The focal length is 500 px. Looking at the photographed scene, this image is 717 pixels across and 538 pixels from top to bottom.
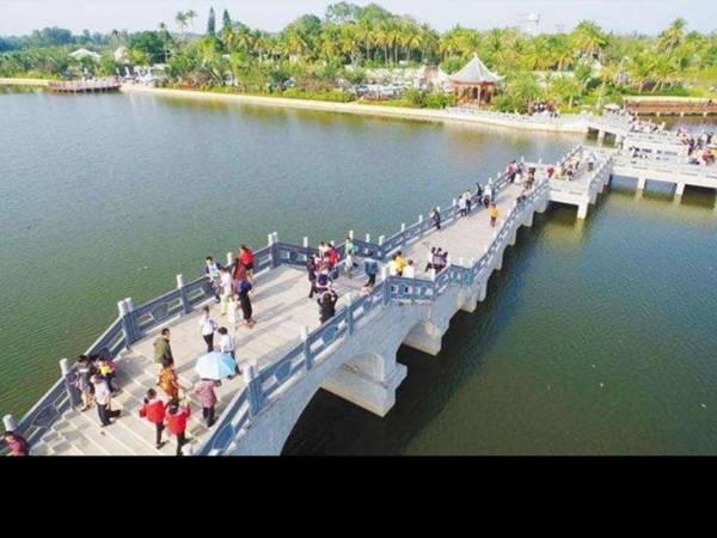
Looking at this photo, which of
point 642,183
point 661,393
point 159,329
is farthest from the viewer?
point 642,183

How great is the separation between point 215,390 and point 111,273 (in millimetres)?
14843

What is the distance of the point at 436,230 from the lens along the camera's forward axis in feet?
77.9

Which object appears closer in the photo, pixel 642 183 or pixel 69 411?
pixel 69 411

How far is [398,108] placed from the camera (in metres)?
68.9

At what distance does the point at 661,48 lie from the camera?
76.1 m

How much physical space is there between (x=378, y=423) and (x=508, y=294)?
1013cm

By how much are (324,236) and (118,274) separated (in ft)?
34.8

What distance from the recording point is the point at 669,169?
3625 centimetres

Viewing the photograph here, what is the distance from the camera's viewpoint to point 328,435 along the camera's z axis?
47.8 ft

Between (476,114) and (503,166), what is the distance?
2193cm

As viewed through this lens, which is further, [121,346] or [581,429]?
[581,429]

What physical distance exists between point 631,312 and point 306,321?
14.6 metres

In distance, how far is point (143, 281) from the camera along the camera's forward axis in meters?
22.4

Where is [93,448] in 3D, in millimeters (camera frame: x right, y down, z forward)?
(-5259, 3573, 9969)

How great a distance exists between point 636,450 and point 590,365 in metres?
3.87

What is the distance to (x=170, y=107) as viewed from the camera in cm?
7756

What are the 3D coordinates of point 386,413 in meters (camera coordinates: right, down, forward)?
(0.86, 4.39, 15.30)

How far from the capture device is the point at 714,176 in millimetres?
35219

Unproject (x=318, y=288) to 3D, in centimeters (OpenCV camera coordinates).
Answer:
(-110, 54, 1379)

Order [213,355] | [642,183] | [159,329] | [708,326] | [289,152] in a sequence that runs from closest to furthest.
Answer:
1. [213,355]
2. [159,329]
3. [708,326]
4. [642,183]
5. [289,152]

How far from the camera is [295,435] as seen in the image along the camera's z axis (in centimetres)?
1447

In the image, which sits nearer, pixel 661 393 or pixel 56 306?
pixel 661 393
